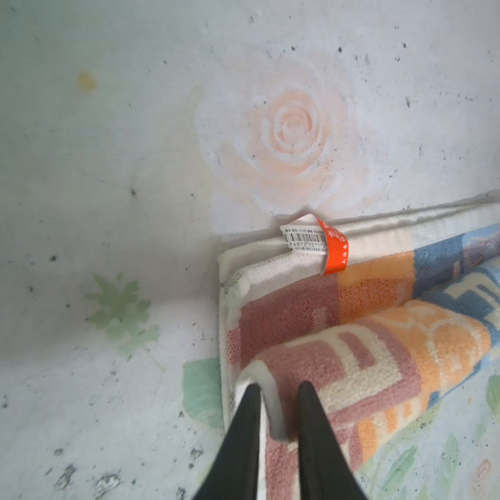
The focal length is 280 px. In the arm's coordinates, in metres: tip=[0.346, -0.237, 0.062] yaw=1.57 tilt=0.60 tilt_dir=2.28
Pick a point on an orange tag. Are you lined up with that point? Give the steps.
Orange tag: at (335, 251)
Going straight down, the gripper lands at: (278, 403)
Error right in the picture: about 0.050 m
Error up in the picture: about 0.041 m
Picture right, in the arm's axes = (cos(yaw), sin(yaw)) = (cos(1.57), sin(1.57)) = (0.001, 1.000)
Picture up, in the arm's axes = (-sin(yaw), cos(yaw)) = (-1.000, 0.001)
Move = error right * picture right + error up * picture up = 0.050 * (0.001, 1.000) + 0.041 * (-1.000, 0.001) = (-0.041, 0.050) m
New position = tip + move = (0.346, -0.237) + (-0.041, 0.050) = (0.305, -0.187) m
Distance to move = sqrt((-0.041)^2 + 0.050^2) = 0.065 m
Lined up (within 0.02 m)? 0.065 >= 0.02, so no
